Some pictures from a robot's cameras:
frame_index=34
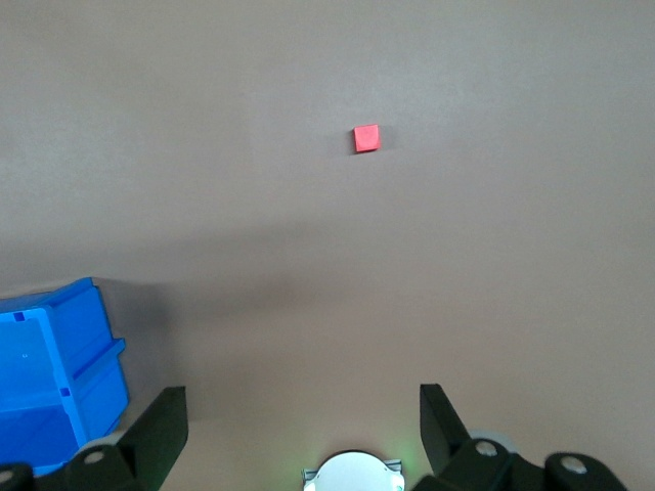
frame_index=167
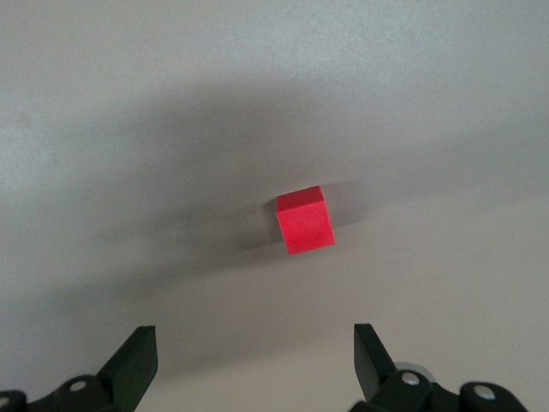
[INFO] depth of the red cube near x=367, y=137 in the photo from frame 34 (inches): 22.8
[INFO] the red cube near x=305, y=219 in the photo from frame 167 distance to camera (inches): 9.4
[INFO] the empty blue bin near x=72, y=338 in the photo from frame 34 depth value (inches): 22.4
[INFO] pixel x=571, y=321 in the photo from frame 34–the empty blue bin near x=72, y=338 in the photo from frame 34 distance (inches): 31.4
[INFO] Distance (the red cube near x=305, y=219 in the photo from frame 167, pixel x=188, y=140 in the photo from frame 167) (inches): 4.2
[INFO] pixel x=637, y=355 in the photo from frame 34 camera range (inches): 27.2
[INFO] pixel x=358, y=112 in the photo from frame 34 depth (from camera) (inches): 23.8
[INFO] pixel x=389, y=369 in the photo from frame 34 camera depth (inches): 27.5
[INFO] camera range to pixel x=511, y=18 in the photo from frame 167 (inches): 8.7
